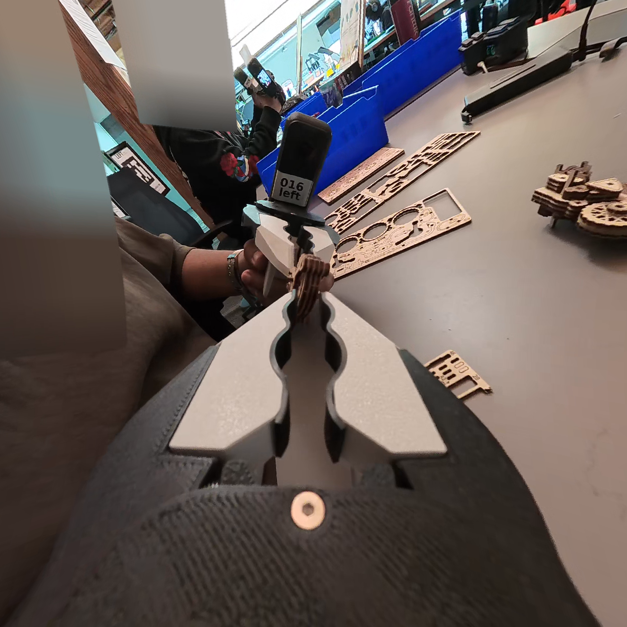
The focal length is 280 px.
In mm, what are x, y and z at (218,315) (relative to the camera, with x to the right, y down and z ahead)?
(-164, 6, 478)

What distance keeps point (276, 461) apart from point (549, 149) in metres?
0.413

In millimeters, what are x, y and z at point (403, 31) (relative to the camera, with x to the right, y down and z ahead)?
(286, -895, 913)

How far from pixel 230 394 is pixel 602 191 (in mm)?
269

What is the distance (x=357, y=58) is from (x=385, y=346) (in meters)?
1.330

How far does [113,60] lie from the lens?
1470 mm

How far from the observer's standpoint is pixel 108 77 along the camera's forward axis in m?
1.425

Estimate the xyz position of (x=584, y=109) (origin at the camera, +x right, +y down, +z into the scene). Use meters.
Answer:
(0.302, -0.226, 0.321)

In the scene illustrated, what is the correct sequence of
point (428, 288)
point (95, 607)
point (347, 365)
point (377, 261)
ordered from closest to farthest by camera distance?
point (95, 607), point (347, 365), point (428, 288), point (377, 261)

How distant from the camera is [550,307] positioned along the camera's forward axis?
0.186m

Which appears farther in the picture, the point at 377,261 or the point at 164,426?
the point at 377,261

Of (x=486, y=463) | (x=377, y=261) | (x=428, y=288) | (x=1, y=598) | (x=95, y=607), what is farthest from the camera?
(x=377, y=261)

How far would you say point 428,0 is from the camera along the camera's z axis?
145.56 inches

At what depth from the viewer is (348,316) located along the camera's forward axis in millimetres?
112

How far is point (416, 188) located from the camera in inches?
15.75

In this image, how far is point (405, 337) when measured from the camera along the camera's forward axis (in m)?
0.230

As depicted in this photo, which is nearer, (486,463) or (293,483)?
(486,463)

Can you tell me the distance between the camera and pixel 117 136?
4351 millimetres

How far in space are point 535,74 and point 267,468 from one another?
24.56 inches

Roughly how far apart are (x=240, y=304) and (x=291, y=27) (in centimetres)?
509.1

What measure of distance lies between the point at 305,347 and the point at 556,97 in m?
0.460

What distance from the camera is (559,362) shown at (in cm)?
16.1

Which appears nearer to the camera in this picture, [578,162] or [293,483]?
[293,483]
